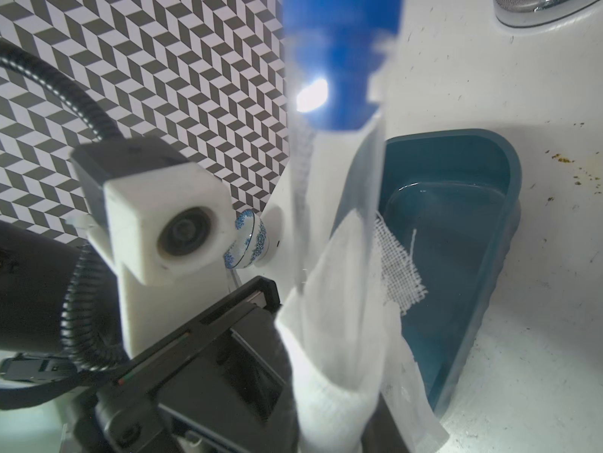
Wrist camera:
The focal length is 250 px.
- Measured from the camera, is the surface at (x=466, y=43) farther than the surface at (x=495, y=120)? Write 1 for yes and 0 for no.
- 1
- Based on this photo, what's the distance between the surface at (x=495, y=120) and the surface at (x=576, y=322), in cm?
- 19 cm
- Find the depth of the surface at (x=146, y=78). In cm, please.
- 47 cm
- Now determine: the surface at (x=90, y=341) or the surface at (x=576, y=322), which is farther from the camera?
- the surface at (x=576, y=322)
- How far is the surface at (x=491, y=308) from me, looking through this camera, in cm?
- 20 cm
